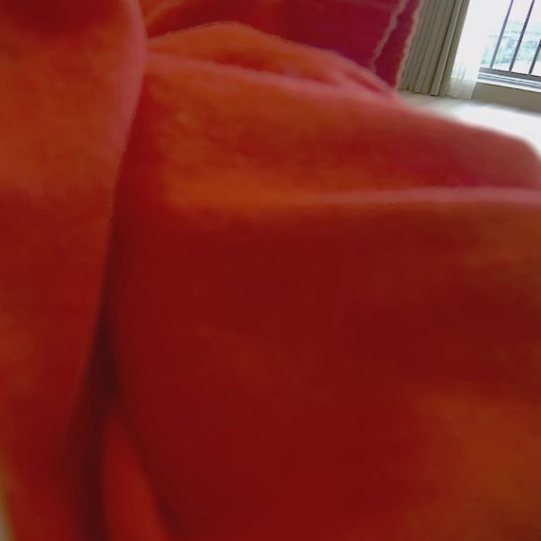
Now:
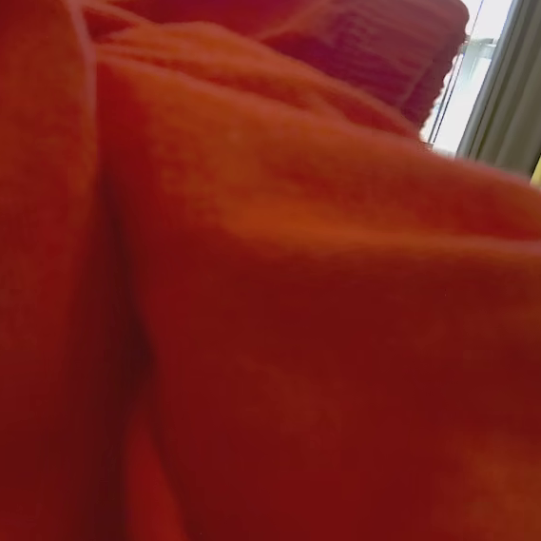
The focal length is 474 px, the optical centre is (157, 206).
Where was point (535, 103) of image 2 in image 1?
out of view
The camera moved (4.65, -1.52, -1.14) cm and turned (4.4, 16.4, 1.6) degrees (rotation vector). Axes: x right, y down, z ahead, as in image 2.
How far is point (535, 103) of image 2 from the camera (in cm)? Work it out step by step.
Same point in image 1: out of view, so can't triangulate
Depth ~ 285.5 cm
